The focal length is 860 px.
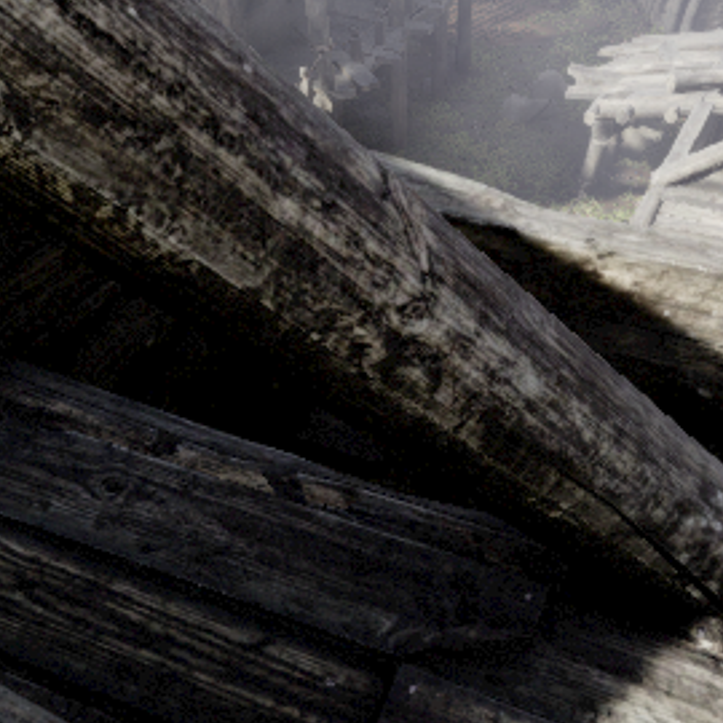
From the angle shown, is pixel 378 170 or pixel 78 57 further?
pixel 378 170

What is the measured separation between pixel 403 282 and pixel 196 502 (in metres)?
1.27

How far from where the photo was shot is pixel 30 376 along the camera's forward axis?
11.3 ft

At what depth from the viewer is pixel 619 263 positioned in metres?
4.53

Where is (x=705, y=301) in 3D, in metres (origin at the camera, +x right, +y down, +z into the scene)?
(1.74, -0.27, 4.44)

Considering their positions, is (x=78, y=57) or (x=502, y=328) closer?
(x=78, y=57)

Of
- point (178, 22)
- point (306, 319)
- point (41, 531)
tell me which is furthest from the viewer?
point (41, 531)

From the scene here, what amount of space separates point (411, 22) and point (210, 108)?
2326 centimetres

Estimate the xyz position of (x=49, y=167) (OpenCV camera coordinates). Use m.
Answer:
(-0.46, -0.27, 1.32)

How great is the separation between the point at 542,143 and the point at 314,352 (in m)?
25.6

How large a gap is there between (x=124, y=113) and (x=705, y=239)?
3.95m

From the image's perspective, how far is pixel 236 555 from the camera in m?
2.42

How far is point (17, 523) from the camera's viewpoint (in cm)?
251

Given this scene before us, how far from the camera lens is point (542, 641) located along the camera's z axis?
2.27 metres

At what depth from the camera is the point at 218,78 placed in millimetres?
1392

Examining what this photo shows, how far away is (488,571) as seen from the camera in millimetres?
2380

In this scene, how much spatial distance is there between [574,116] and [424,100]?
452 cm

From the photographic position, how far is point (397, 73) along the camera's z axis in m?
23.6

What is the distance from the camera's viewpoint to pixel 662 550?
7.25 feet

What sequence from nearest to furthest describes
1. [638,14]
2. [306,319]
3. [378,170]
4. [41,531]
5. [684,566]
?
[306,319] → [378,170] → [684,566] → [41,531] → [638,14]

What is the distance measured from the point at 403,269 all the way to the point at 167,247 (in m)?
0.42

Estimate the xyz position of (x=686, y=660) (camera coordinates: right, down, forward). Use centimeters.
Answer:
(89, 82, 224)

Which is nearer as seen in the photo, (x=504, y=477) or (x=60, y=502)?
(x=504, y=477)
